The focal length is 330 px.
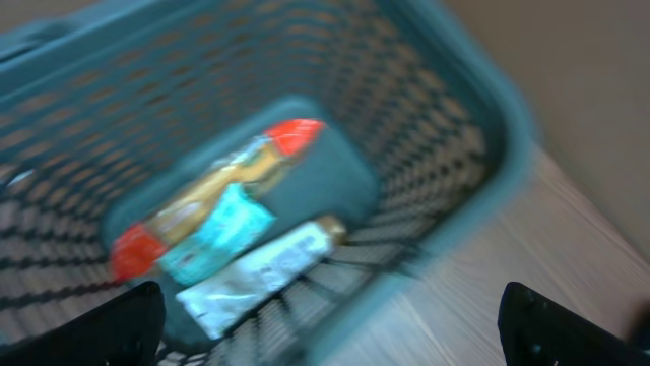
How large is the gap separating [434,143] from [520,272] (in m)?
0.330

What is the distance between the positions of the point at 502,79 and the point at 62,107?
0.356 metres

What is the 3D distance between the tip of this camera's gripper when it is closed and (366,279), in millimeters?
156

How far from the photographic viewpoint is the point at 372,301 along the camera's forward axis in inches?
8.56

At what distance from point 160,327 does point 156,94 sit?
0.283 metres

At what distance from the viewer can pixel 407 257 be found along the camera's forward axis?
228 millimetres

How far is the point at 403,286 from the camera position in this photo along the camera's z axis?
8.67 inches

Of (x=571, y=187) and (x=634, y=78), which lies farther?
(x=571, y=187)

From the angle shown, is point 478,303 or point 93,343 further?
point 478,303

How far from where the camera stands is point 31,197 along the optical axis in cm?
29.5

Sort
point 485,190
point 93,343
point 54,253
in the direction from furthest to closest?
point 54,253 > point 485,190 > point 93,343

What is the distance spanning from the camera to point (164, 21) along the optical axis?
260mm

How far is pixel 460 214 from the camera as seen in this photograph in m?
0.237

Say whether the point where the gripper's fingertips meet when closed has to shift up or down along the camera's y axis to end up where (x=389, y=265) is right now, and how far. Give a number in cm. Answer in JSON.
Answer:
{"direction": "down", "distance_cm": 2.5}

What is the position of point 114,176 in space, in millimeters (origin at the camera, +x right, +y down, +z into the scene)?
(-243, -9, 374)

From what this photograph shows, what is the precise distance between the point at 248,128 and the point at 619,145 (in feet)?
1.873

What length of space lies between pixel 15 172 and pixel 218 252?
0.687ft

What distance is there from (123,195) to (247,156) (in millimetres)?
161

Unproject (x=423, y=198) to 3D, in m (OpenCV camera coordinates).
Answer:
(0.107, 0.016, 0.366)

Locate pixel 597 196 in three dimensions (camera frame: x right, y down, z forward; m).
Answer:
(0.483, 0.022, 0.581)

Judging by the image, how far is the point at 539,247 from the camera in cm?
55.2

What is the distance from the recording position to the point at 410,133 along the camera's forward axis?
0.376 m

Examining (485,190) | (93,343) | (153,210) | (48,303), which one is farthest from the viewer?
(153,210)

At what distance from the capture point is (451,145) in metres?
0.329

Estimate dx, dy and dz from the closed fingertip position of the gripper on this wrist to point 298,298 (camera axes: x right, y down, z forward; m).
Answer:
(-0.030, 0.091, 0.264)

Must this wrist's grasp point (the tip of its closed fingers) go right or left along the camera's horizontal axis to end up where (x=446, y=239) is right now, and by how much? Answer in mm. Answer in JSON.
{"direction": "right", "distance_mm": 83}

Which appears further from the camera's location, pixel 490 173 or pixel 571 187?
pixel 571 187
